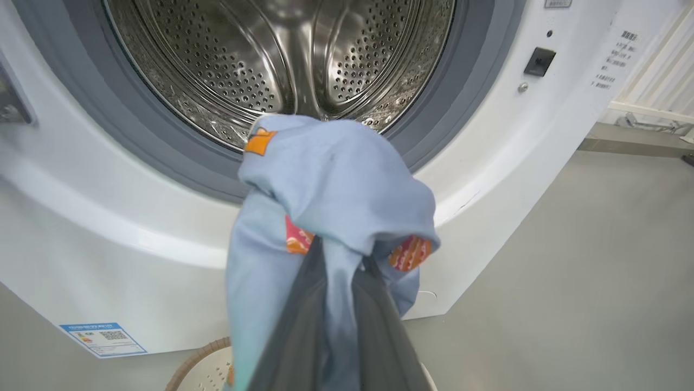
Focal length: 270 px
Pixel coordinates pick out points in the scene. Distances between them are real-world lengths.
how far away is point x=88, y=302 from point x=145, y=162 About 19.6 centimetres apart.
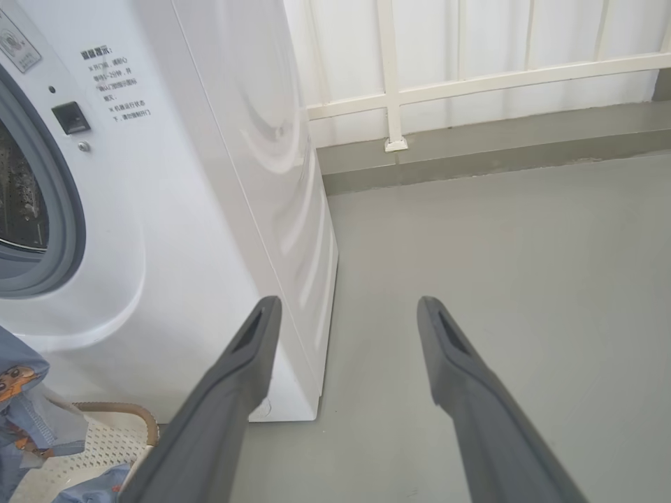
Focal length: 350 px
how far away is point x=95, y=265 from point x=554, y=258 About 75.9 centimetres apart.
